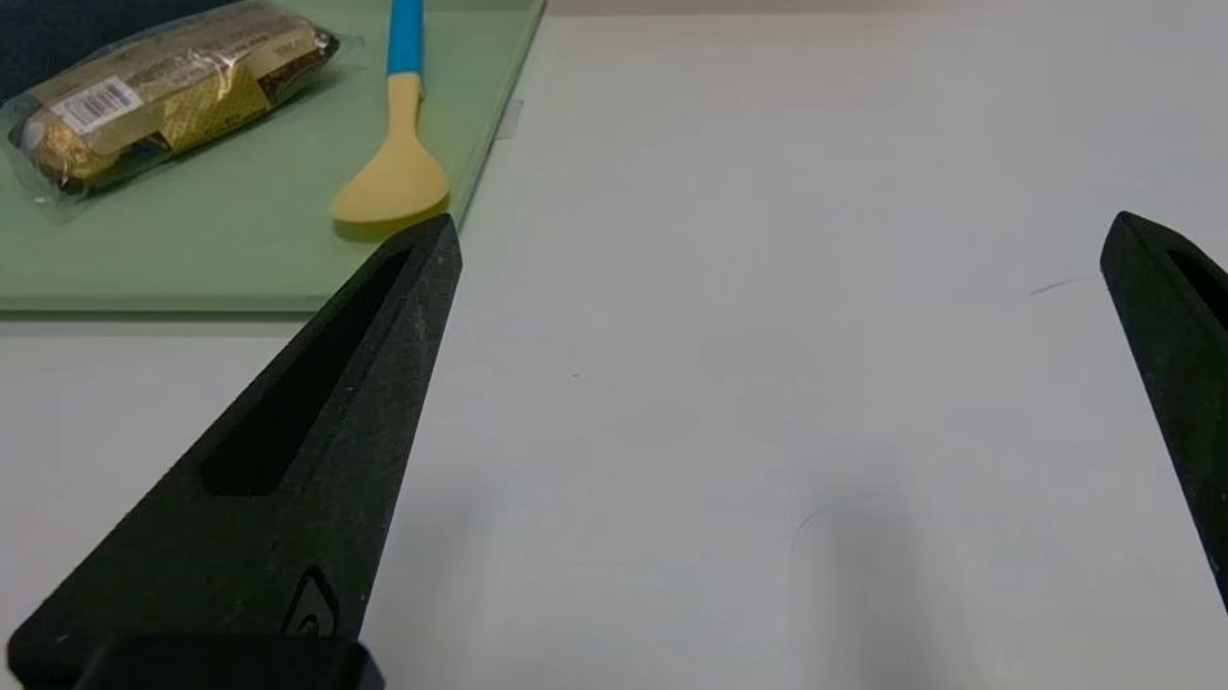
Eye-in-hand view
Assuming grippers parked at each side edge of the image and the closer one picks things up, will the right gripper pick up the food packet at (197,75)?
no
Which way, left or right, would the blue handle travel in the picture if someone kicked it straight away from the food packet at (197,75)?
right
